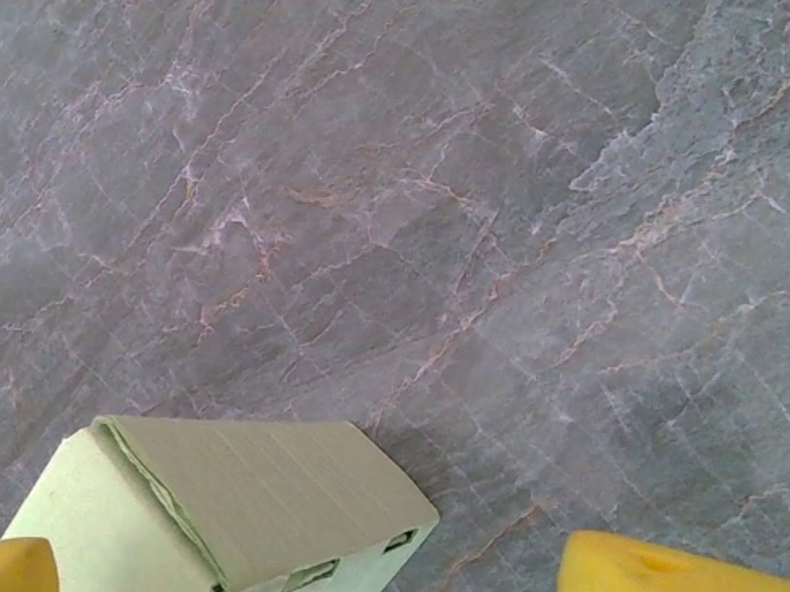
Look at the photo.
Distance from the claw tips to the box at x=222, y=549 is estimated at 2.0 cm.
